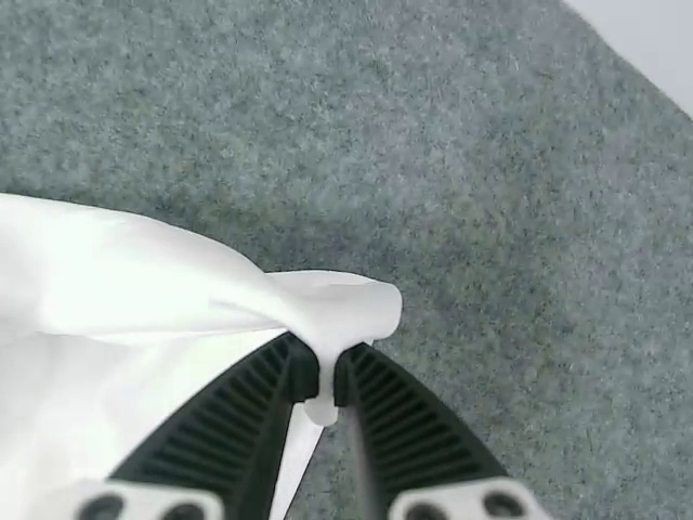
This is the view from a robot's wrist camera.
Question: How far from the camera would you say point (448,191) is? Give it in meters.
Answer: Maybe 0.247 meters.

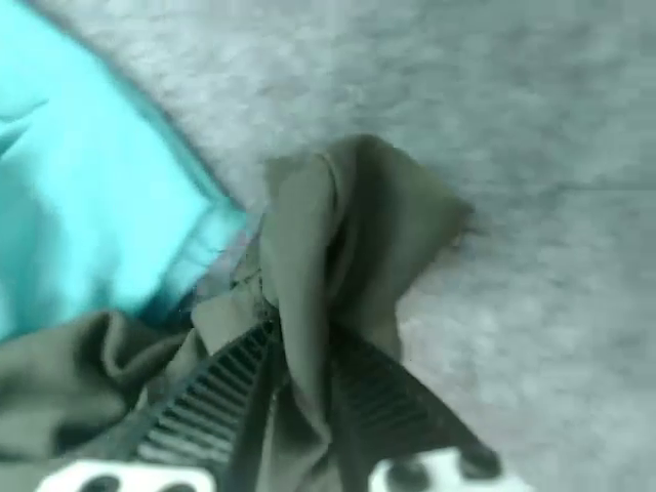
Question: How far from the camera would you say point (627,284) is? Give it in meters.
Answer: Maybe 0.126 meters.

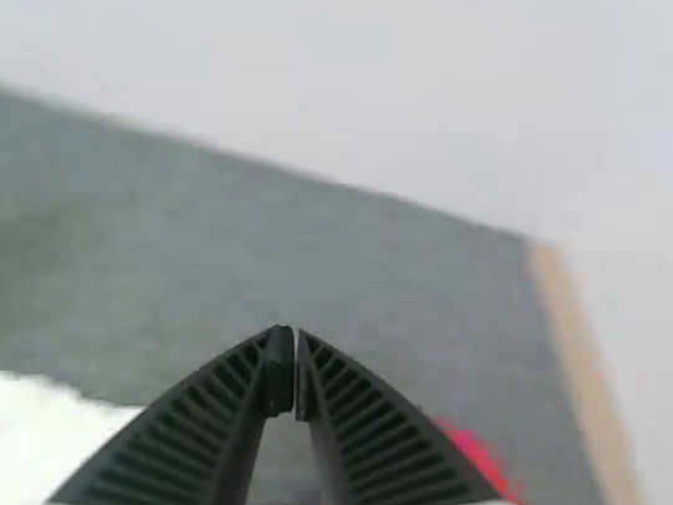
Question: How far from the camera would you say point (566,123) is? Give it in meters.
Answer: Maybe 0.541 meters.

